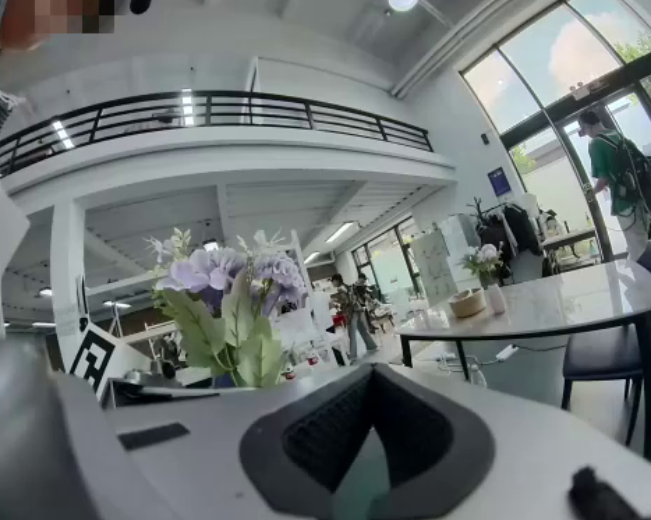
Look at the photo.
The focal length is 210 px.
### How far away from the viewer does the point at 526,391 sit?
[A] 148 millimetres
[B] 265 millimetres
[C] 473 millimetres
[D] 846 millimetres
[D] 846 millimetres

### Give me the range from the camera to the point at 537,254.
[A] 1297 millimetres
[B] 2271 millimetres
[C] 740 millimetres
[B] 2271 millimetres

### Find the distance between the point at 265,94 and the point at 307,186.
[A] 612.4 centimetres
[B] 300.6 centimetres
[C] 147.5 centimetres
[C] 147.5 centimetres

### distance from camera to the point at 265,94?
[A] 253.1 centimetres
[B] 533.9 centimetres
[A] 253.1 centimetres

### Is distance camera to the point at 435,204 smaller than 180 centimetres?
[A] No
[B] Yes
[A] No

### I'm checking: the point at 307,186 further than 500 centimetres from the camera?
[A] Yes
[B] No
[B] No

